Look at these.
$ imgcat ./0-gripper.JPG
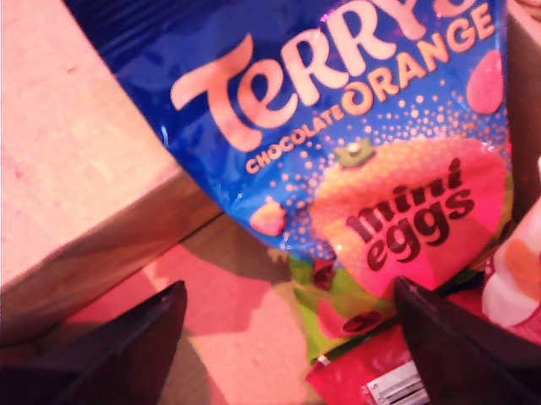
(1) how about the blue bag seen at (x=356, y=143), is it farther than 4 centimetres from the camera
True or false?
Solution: True
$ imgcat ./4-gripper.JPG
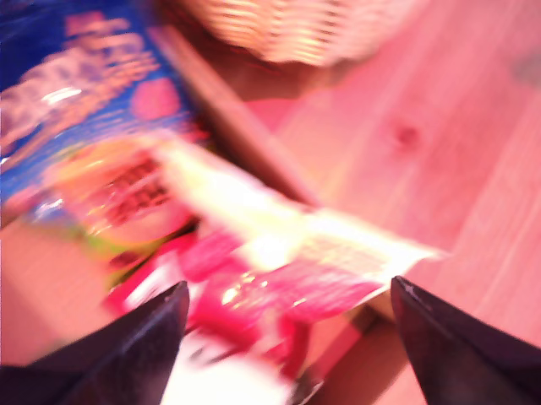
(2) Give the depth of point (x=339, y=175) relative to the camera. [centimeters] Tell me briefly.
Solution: 24.9 centimetres, roughly.
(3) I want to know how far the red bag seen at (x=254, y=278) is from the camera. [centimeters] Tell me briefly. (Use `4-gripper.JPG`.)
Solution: Roughly 16.6 centimetres from the viewpoint.
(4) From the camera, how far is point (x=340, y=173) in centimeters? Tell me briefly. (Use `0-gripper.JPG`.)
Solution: 10.0 centimetres or so.
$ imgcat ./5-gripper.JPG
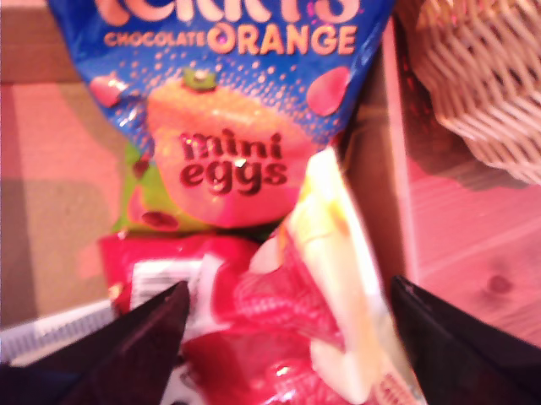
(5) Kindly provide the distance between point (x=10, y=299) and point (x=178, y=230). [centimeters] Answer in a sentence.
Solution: I get 8.7 centimetres.
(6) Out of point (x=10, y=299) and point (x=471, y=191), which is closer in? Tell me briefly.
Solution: Closer: point (x=10, y=299)
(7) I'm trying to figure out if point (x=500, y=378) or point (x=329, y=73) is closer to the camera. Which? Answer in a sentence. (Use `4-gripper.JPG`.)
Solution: Point (x=500, y=378) is closer to the camera.
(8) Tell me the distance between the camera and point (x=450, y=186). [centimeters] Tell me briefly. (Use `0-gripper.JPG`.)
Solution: Roughly 11.6 centimetres from the viewpoint.
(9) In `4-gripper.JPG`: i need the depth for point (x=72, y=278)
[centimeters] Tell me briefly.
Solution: Maybe 22.3 centimetres.
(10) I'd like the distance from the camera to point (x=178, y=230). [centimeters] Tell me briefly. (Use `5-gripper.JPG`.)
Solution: Roughly 14.9 centimetres from the viewpoint.
